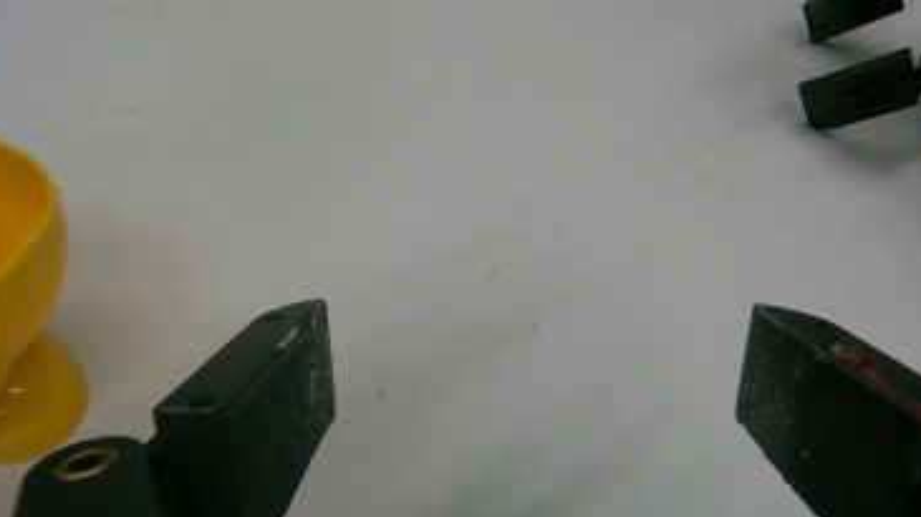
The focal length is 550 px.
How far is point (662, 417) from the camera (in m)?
0.16
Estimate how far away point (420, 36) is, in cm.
25.6
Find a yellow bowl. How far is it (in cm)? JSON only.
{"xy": [16, 215], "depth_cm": 12.2}
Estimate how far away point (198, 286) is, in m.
0.17
